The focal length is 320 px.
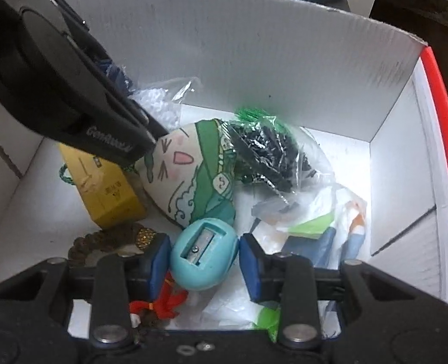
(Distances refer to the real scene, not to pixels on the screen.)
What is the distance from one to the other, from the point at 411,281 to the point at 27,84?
0.621 ft

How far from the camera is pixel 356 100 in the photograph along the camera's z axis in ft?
0.723

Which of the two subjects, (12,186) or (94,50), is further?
(12,186)

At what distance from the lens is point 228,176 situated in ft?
0.652

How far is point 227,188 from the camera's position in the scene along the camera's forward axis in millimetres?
196

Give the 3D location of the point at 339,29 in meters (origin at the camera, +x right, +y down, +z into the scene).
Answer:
(0.074, -0.094, 0.176)

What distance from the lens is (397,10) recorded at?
1.843 m

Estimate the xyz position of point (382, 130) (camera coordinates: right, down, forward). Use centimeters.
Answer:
(12.6, -3.9, 23.0)

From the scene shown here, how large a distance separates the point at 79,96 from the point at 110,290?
6.1 centimetres

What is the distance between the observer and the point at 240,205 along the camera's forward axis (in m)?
0.221

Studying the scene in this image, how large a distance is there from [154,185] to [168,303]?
0.233 ft

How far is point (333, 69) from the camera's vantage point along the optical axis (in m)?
0.203

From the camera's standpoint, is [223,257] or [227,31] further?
[227,31]

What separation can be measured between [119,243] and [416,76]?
22.0 cm

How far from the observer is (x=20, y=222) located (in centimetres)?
20.4

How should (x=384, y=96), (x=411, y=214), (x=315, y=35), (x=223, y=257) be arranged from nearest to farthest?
1. (x=223, y=257)
2. (x=411, y=214)
3. (x=315, y=35)
4. (x=384, y=96)

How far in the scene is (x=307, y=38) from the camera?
18.8 cm

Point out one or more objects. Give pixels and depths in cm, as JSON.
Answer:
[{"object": "white box", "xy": [257, 53], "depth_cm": 20.8}, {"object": "teal sharpener", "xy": [204, 259], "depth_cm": 13.7}]
